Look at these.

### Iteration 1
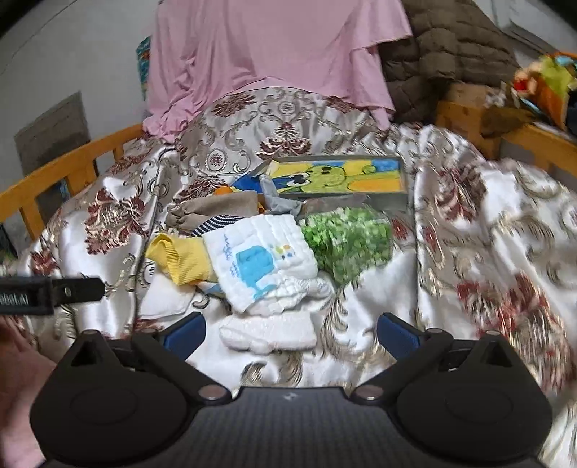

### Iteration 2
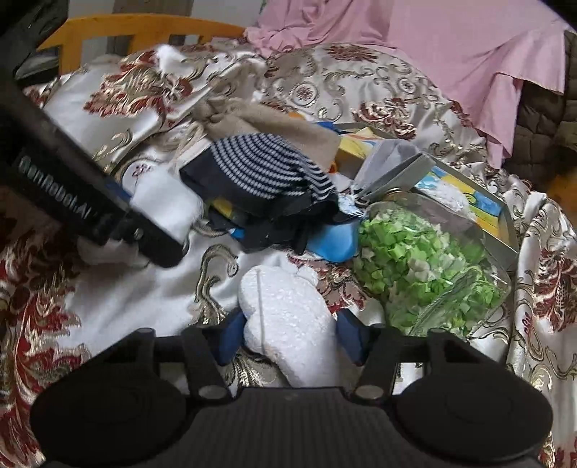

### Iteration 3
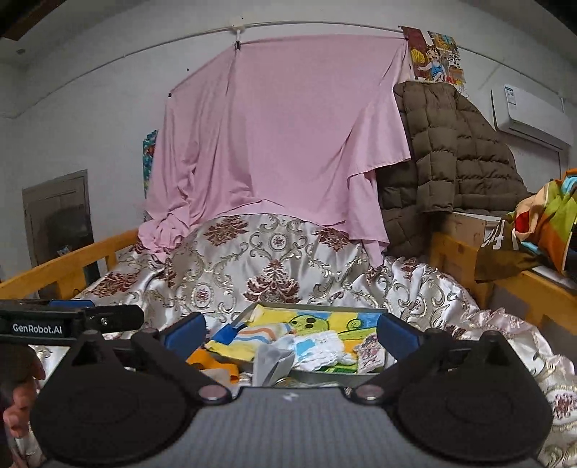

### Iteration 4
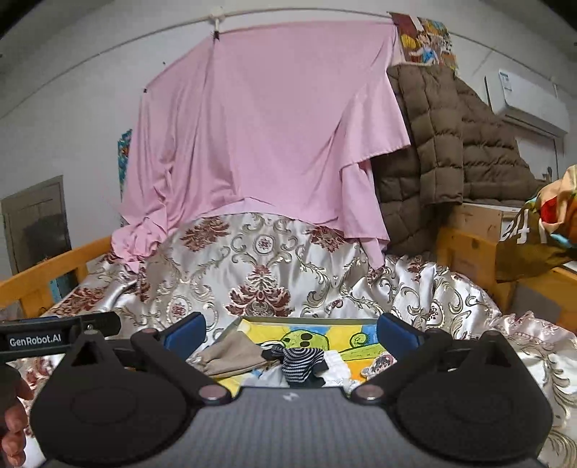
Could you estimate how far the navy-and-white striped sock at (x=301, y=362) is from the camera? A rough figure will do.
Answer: 35 centimeters.
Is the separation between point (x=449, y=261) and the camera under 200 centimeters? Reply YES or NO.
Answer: YES.
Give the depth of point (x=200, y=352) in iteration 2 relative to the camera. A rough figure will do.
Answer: 7 centimeters.
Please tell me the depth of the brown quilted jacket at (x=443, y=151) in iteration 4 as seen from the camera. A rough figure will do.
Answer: 56 centimeters.
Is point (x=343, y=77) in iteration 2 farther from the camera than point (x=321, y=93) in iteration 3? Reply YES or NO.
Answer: NO.
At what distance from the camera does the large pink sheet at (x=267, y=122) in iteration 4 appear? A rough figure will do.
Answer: 101 centimeters.
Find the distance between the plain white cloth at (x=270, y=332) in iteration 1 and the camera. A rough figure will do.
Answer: 25 centimeters.
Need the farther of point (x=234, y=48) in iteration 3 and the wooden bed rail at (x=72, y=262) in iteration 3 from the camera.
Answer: Point (x=234, y=48) in iteration 3.
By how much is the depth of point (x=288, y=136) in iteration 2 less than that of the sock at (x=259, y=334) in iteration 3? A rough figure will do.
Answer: 28 centimeters.
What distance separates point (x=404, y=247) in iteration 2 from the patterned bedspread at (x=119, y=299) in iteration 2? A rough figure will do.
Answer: 20 centimeters.
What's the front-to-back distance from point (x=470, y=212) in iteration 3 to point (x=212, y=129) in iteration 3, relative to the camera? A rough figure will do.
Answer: 47 centimeters.
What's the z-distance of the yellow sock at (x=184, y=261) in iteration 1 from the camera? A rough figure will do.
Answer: 27 centimeters.
